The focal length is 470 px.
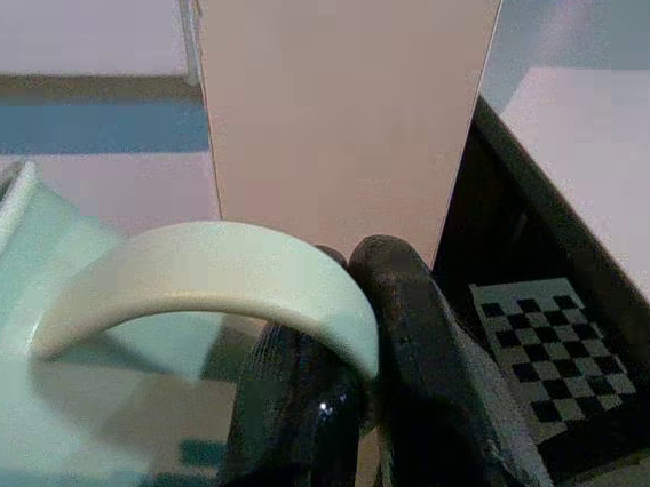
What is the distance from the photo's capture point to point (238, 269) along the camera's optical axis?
6.1cm

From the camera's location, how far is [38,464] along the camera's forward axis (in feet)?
0.239

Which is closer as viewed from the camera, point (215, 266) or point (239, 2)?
point (215, 266)

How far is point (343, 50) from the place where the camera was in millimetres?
165

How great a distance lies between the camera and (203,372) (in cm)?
9.3

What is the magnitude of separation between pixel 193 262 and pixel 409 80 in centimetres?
13.8

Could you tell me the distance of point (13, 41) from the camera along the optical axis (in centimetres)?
15.1

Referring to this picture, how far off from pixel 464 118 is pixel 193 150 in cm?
11.3

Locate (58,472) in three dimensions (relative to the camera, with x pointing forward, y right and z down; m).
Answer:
(0.075, -0.043, 0.037)

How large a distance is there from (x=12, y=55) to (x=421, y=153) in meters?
0.157

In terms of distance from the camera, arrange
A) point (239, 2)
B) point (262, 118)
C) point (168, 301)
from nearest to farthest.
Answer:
point (168, 301) < point (239, 2) < point (262, 118)

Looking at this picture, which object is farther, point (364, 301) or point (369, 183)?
point (369, 183)

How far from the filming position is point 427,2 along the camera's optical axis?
155 mm

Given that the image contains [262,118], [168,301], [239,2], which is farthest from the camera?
[262,118]

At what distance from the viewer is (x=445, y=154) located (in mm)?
196

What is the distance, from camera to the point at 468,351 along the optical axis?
0.208 feet

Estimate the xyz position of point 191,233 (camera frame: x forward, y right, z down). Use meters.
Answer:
(0.066, -0.019, -0.001)

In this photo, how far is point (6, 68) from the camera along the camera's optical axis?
0.515 ft

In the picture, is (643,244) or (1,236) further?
(643,244)

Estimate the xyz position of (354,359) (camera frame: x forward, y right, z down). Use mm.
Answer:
(63, 4, 16)

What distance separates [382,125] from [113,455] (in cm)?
14.8

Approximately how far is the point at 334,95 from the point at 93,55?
0.088m

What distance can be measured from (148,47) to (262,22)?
41 mm
